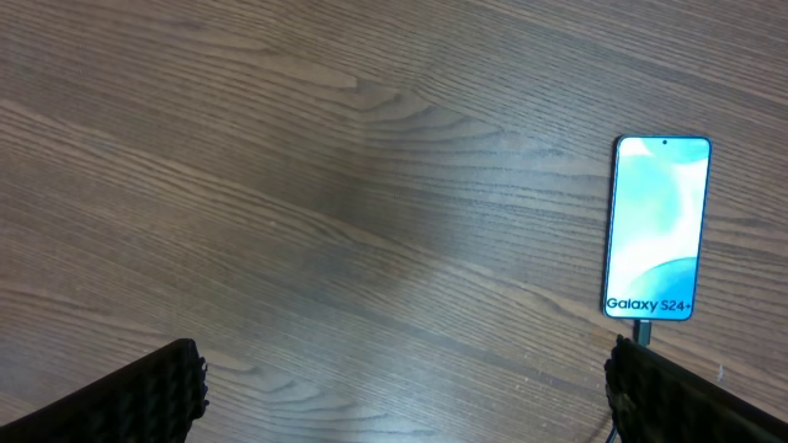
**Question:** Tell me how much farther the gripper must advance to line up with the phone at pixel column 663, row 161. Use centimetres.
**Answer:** Depth-wise, along the approach, the phone at pixel column 663, row 161 lies in front of the fingers by 24.8 cm.

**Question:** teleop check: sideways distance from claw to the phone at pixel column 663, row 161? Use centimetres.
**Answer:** With respect to the gripper tips, the lateral displacement of the phone at pixel column 663, row 161 is 22.3 cm to the right.

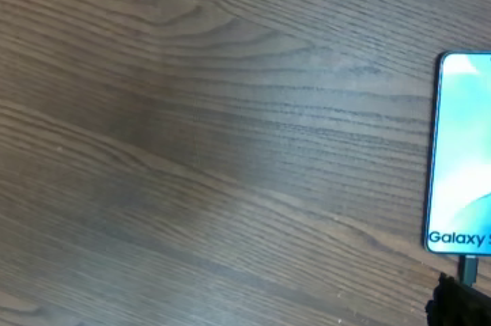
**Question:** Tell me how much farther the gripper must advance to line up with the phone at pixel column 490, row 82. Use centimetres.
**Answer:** Depth-wise, along the approach, the phone at pixel column 490, row 82 lies in front of the fingers by 24.7 cm.

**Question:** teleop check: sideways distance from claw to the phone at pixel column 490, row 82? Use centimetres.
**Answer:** With respect to the gripper tips, the lateral displacement of the phone at pixel column 490, row 82 is 22.3 cm to the right.

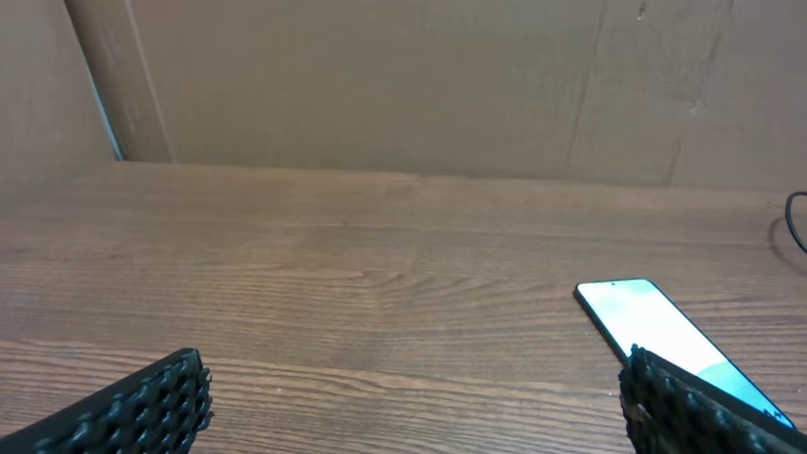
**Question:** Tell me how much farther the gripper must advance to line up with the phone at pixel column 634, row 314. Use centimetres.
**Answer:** Depth-wise, along the approach, the phone at pixel column 634, row 314 lies in front of the fingers by 20.6 cm.

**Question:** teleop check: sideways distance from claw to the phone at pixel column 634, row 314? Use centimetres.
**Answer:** With respect to the gripper tips, the lateral displacement of the phone at pixel column 634, row 314 is 19.4 cm to the right.

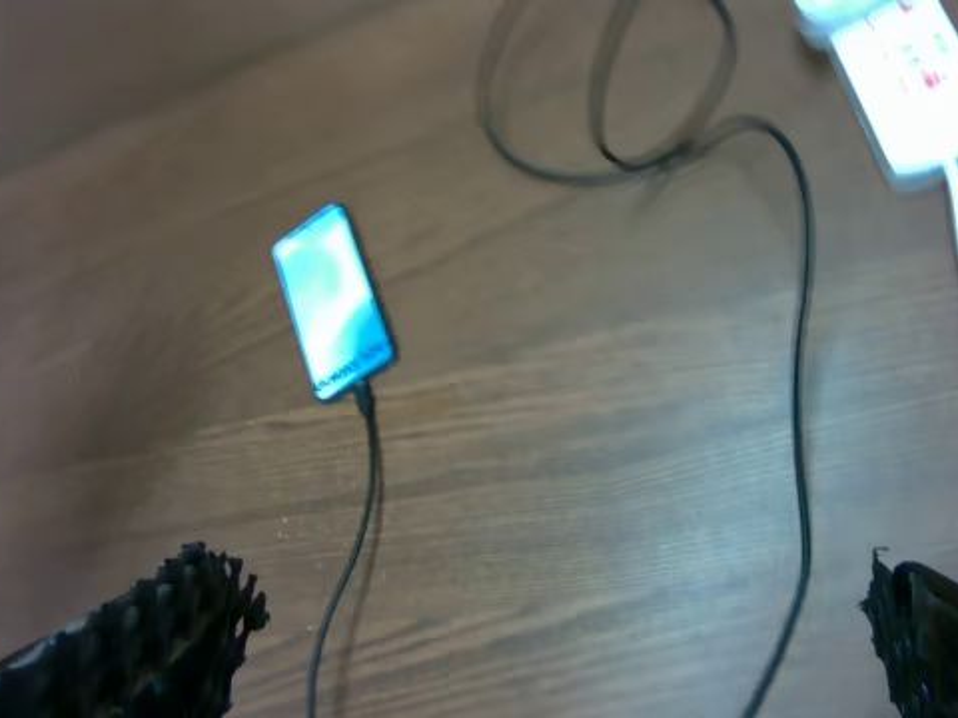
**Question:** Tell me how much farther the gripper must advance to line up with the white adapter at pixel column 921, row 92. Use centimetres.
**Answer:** Depth-wise, along the approach, the white adapter at pixel column 921, row 92 lies in front of the fingers by 33.4 cm.

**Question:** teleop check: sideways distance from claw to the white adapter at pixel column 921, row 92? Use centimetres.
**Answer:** With respect to the gripper tips, the lateral displacement of the white adapter at pixel column 921, row 92 is 20.2 cm to the right.

